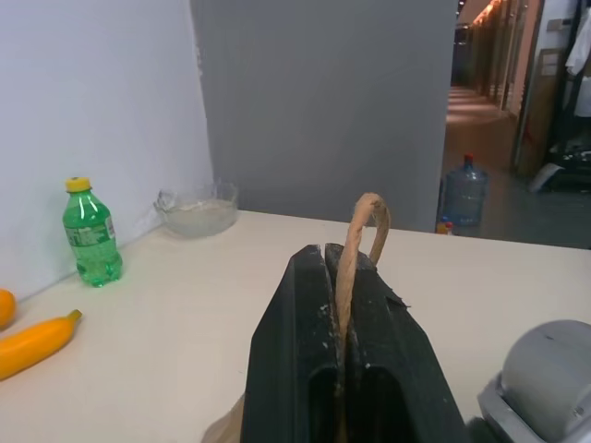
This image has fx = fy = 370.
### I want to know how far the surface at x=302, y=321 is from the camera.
Maybe 6.3 cm.

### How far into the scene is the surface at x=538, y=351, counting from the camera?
The surface at x=538, y=351 sits about 18.6 cm away.

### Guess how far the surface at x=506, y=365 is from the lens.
Around 19.9 cm.

